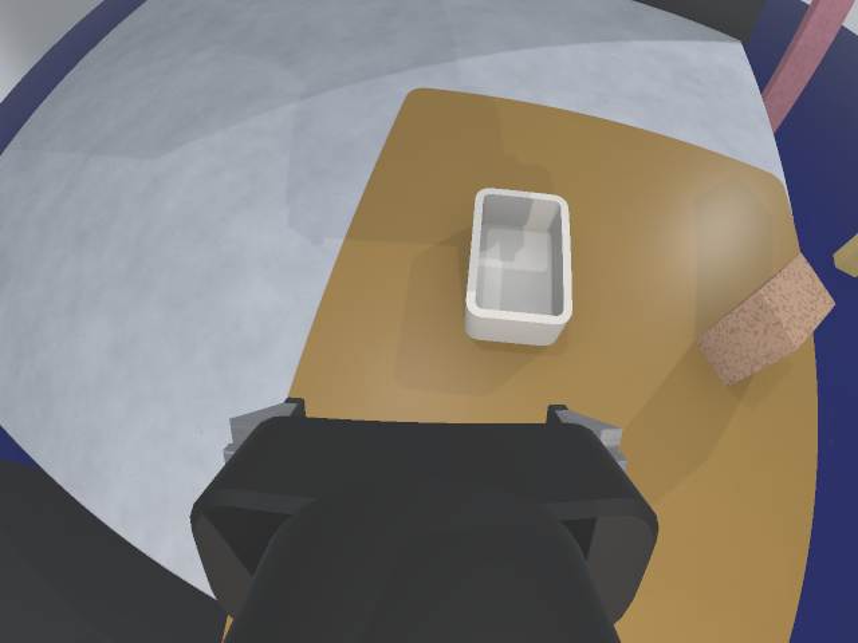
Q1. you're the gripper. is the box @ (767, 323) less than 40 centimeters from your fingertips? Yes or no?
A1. Yes

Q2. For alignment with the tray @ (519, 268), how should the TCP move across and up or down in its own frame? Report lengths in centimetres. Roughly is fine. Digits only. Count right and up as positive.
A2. (7, 5)

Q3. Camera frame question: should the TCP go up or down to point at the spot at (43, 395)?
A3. down

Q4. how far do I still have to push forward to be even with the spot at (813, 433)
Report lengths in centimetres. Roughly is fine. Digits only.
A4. 6

